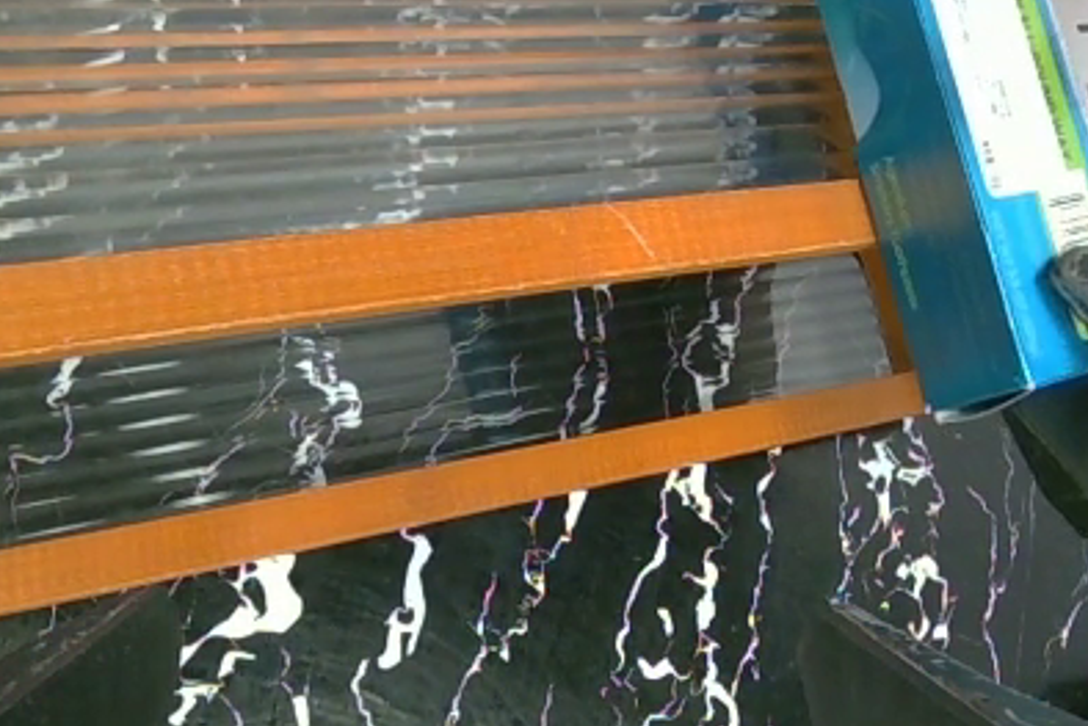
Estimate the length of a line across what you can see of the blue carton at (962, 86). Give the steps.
Actual size ≈ 5.8 cm
Endpoints: (855, 118), (1062, 58)
Size in pixels = sqrt((1062 - 855)^2 + (118 - 58)^2) = 216 px
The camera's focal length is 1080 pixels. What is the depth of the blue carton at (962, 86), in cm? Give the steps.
Depth = focal length * actual size / size in pixels = 1080 * 5.8 / 216 = 29.0 cm
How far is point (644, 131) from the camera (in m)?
0.484
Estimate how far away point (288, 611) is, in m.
0.391
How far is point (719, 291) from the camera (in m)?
0.488
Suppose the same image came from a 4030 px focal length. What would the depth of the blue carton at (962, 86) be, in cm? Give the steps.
Depth = focal length * actual size / size in pixels = 4030 * 5.8 / 216 = 108.2 cm
